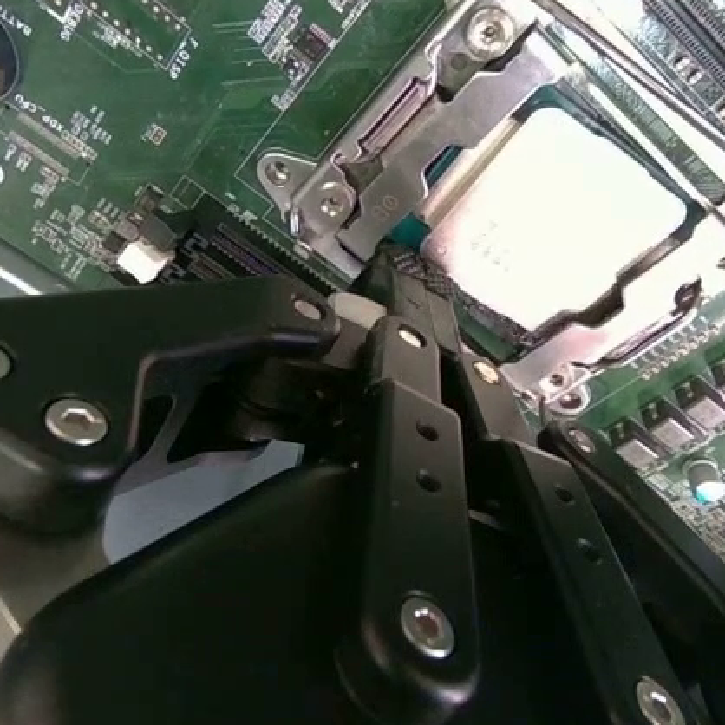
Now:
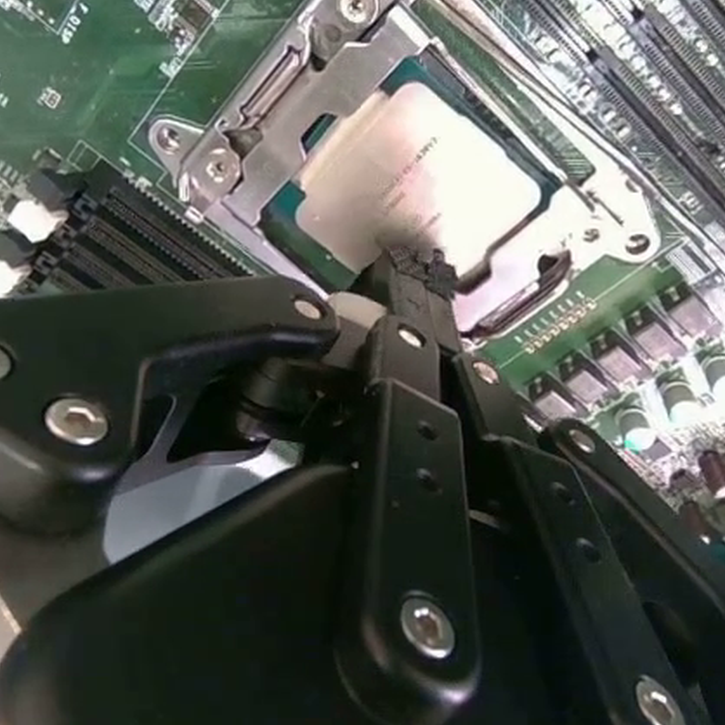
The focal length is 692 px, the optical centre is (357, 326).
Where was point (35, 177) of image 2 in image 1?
[148, 220]
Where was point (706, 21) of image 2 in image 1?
out of view
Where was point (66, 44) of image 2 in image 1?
[174, 79]
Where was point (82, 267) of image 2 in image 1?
hidden
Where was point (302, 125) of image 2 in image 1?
[426, 157]
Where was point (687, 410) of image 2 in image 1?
out of view
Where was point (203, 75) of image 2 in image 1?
[317, 107]
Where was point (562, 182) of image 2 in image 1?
[704, 208]
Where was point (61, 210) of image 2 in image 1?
[170, 250]
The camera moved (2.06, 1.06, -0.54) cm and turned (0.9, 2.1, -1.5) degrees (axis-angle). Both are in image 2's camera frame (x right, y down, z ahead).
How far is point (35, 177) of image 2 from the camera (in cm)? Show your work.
In image 1: (148, 220)
Lens distortion: small
Corrected for the turn = (148, 220) rotated by (-0.9, -2.1, 1.5) degrees = (123, 224)
Shift in x = 123 - 35 = 88 px
Pixels from centre = 123 - 357 = -234 px
Depth = (focal length · move right - pixels from centre · move ahead) / shift = (692 · 2.06 - (-234) · (-0.54)) / 88 = (1425.52 - 126.36) / 88 = 1299.16 / 88 = 14.8 cm
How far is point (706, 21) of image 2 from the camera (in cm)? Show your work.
In image 1: out of view, so can't triangulate
Depth by eye ≈ 12.8 cm
